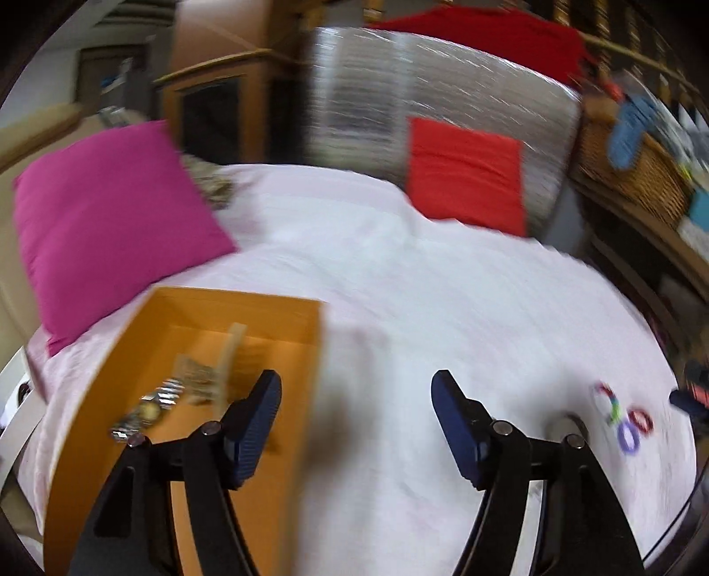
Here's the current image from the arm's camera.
Question: Tell me the distance between the camera and the silver panel at column 364, row 89. Give it in cm.
Answer: About 72.0 centimeters.

Question: Tell me the distance between the camera and the metal watch at column 146, row 409. Give it in cm.
Answer: About 18.7 centimeters.

Question: Tell me the distance between the camera and the orange box at column 283, row 305. Give it in cm.
Answer: About 24.4 centimeters.

Question: Tell me the distance between the camera and the red cushion at column 465, row 170. Give it in cm.
Answer: About 71.3 centimeters.

Question: Tell me the distance between the camera and the cream hair clip at column 224, row 367. Give it in cm.
Answer: About 21.4 centimeters.

